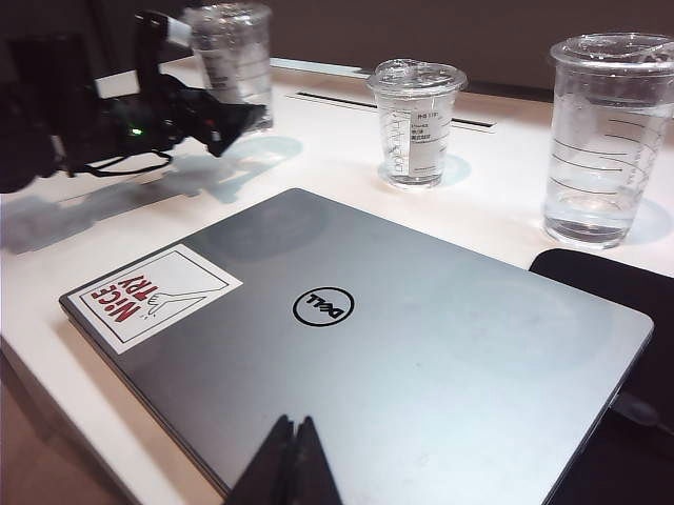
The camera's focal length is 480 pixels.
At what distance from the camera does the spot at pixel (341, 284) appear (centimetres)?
Roughly 32.5 centimeters.

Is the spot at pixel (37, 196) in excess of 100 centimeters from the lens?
nope

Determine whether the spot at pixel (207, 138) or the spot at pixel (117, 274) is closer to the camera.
It looks like the spot at pixel (117, 274) is nearer.

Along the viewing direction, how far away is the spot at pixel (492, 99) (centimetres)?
It's roughly 73.5 centimeters from the lens.

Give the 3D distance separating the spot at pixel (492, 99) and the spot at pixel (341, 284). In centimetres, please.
Just about 53.4 centimeters.

